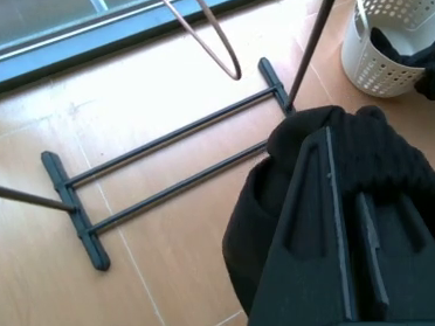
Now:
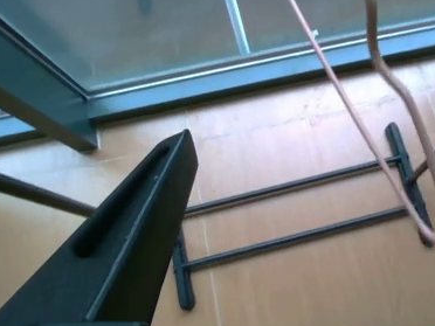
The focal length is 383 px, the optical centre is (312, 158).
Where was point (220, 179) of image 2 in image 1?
[106, 142]
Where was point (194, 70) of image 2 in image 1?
[47, 36]
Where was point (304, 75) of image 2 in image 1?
[171, 24]
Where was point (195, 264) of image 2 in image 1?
[100, 226]
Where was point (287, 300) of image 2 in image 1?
[200, 236]
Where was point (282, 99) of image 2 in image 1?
[151, 53]
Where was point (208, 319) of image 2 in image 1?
[128, 274]
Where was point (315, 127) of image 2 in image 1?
[190, 75]
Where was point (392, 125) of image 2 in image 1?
[263, 60]
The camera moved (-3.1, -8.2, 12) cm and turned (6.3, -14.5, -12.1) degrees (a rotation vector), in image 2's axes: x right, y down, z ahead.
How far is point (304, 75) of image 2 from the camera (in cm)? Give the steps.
Same point in image 1: (171, 24)
Lens distortion: small
With the camera's turn undone = (171, 24) rotated by (-6.3, 14.5, 12.1) degrees = (300, 60)
Parallax in y = 60 - 75 = -15 px
Pixels from centre = 60 - 158 = -98 px
Depth = (focal length * move down - pixels from centre * move ahead) / parallax = (383 * (-8.2) - (-98) * 12) / (-15) = (-3140.6 - (-1176)) / (-15) = -1964.6 / (-15) = 131.0 cm
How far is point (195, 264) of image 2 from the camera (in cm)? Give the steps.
Same point in image 1: (100, 226)
Lens distortion: small
With the camera's turn undone = (100, 226) rotated by (-6.3, 14.5, 12.1) degrees = (197, 228)
Parallax in y = 228 - 264 = -36 px
Pixels from centre = 228 - 158 = 70 px
Depth = (focal length * move down - pixels from centre * move ahead) / parallax = (383 * (-8.2) - 70 * 12) / (-36) = (-3140.6 - 840) / (-36) = -3980.6 / (-36) = 110.6 cm
